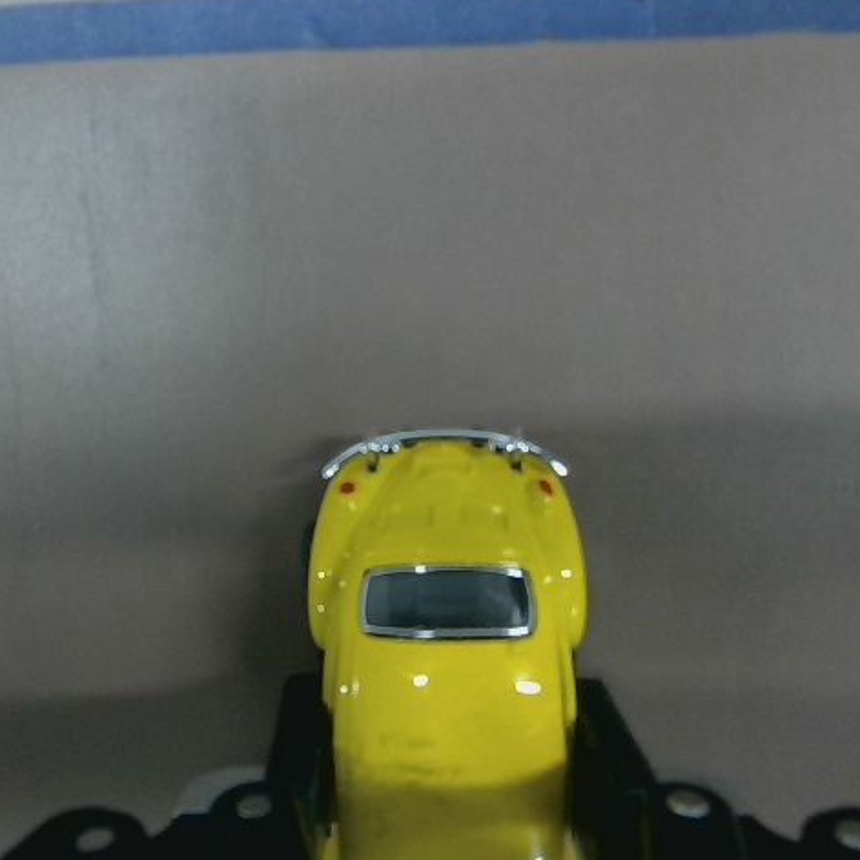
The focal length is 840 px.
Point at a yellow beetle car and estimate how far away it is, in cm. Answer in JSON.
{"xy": [447, 576], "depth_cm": 13.3}
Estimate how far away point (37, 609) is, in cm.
16.5
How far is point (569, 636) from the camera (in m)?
0.137
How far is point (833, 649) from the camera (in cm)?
15.2
